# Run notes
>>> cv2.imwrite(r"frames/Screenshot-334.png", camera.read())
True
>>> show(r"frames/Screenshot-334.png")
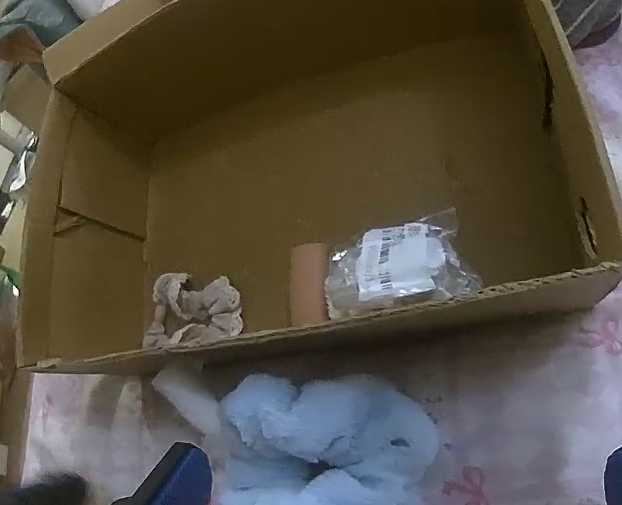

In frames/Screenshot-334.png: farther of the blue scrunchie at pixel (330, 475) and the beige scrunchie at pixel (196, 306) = the beige scrunchie
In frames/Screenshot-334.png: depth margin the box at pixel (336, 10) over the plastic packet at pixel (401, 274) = 2.1 inches
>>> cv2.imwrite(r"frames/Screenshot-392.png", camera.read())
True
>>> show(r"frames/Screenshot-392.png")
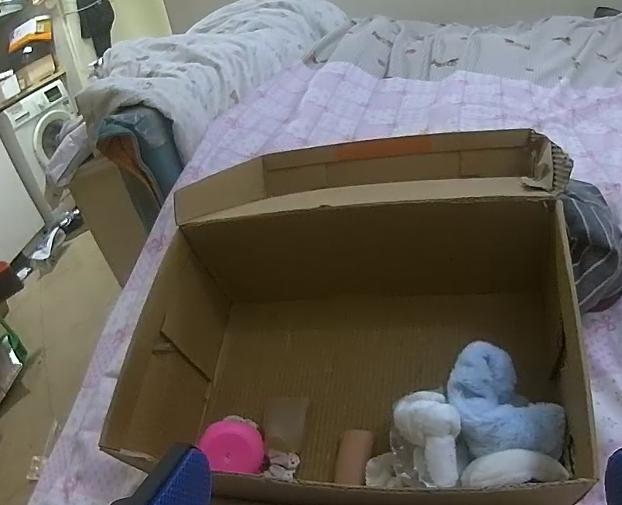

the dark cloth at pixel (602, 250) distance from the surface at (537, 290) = 2.5 inches
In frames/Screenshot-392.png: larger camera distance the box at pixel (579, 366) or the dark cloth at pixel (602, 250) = the dark cloth
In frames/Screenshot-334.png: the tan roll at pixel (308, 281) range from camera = 9.8 inches
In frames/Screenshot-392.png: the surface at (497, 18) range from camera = 57.1 inches
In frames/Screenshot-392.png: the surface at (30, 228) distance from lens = 99.0 inches
